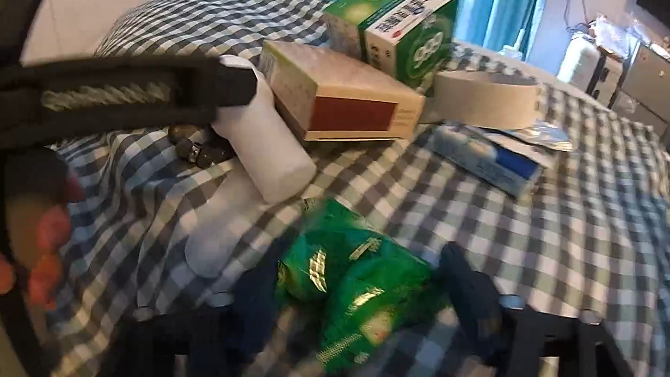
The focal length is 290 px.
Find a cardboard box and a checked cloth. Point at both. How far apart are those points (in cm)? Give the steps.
Cardboard box: at (329, 94), depth ≈ 13.3 cm
Checked cloth: at (604, 236), depth ≈ 12.2 cm
Offset across the image ≈ 17.5 cm
Depth offset = 13.3 - 12.2 = 1.1 cm
Total distance = √(offset across the image² + depth offset²) = √(17.5² + 1.1²) = 17.5 cm
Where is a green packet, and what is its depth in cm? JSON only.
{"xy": [373, 288], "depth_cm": 9.2}
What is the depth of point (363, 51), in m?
0.207
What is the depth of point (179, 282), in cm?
10.4
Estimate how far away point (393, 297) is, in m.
0.093
